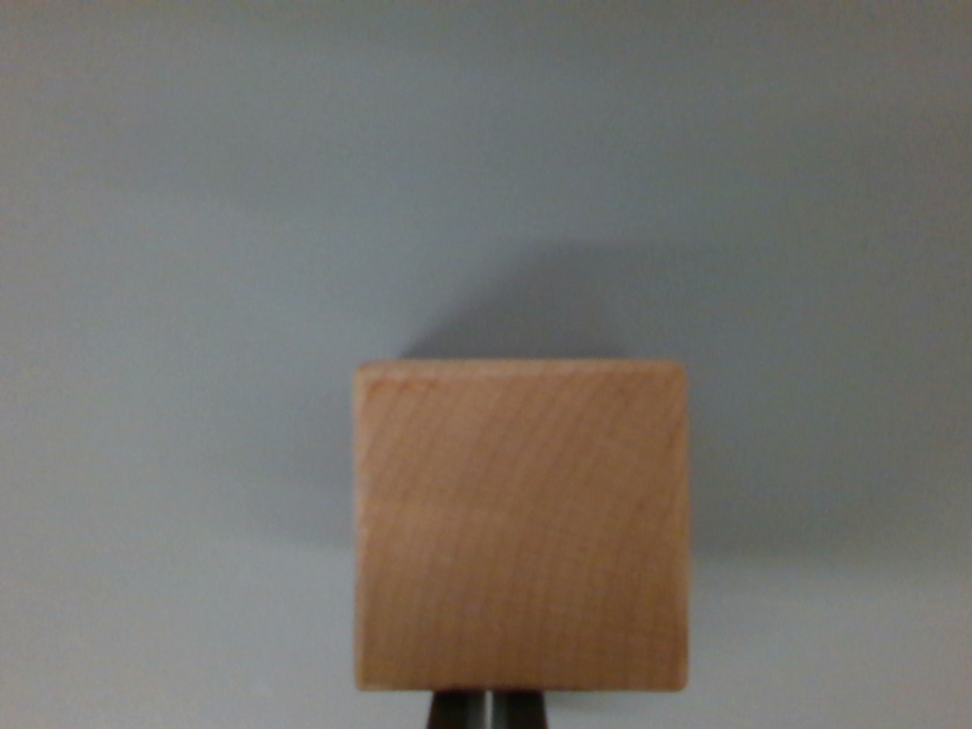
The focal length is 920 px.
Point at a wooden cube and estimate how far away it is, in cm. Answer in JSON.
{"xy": [521, 492], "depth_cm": 11.6}
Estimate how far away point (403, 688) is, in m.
0.119
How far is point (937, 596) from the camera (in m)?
0.161
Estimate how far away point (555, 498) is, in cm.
11.6
